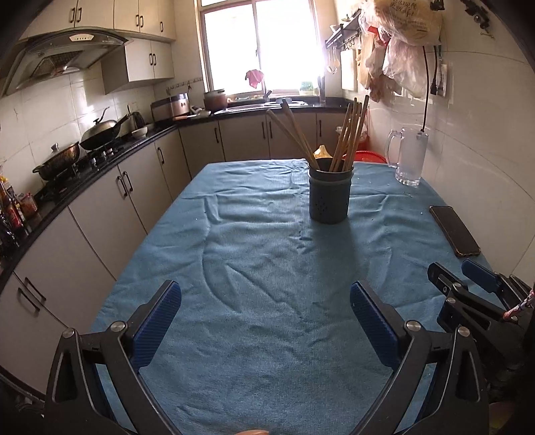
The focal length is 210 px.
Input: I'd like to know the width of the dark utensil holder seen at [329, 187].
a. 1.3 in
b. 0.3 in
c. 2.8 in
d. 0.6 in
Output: c
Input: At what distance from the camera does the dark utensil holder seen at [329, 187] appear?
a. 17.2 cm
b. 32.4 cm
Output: b
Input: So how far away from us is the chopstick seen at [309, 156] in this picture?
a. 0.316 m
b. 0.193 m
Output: a
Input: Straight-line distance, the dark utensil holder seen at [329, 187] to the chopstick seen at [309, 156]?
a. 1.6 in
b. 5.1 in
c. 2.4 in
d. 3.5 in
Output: c
